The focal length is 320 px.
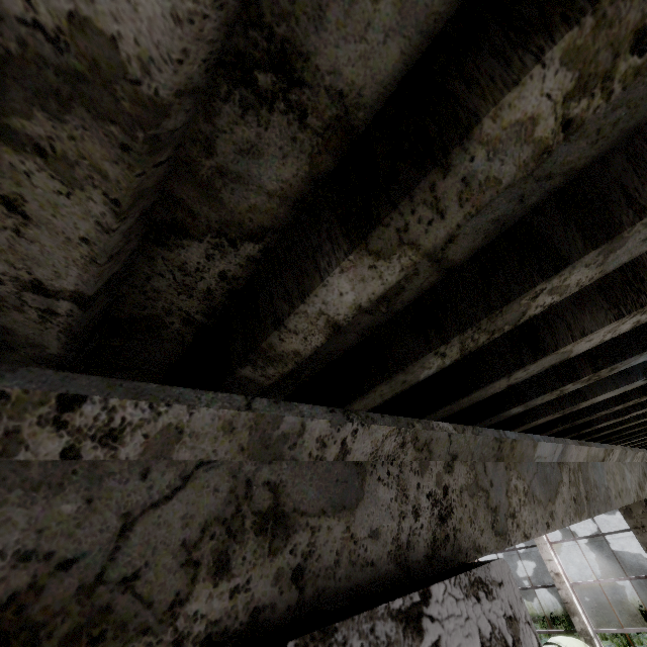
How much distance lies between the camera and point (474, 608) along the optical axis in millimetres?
813

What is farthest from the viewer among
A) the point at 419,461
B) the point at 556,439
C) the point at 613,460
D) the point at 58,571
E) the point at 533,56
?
the point at 613,460

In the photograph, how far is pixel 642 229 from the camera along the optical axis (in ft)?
2.44

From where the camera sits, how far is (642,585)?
503 inches

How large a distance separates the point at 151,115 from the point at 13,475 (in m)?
0.53

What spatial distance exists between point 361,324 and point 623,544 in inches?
775

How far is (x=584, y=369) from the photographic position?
61.4 inches

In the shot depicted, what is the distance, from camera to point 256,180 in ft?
2.14

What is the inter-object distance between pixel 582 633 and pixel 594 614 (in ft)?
35.0

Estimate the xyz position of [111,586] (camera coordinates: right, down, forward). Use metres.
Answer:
(-0.33, 0.41, 0.50)

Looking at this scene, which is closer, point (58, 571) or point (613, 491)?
point (58, 571)

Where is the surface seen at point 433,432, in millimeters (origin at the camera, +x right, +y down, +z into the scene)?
(354, 350, 1043)

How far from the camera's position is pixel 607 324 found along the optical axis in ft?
3.71

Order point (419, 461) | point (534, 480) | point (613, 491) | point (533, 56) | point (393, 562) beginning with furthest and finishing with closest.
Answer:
point (613, 491), point (534, 480), point (419, 461), point (393, 562), point (533, 56)

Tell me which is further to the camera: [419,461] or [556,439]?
[556,439]

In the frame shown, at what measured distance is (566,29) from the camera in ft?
1.33

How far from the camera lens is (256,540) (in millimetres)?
655

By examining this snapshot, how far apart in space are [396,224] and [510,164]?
0.20 meters

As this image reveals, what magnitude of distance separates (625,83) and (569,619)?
20.8 meters

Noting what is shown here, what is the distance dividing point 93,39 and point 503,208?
0.86m

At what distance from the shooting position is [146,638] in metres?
0.51

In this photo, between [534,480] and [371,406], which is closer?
[371,406]

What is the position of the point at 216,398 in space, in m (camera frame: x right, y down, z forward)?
(-0.21, 0.15, 0.63)
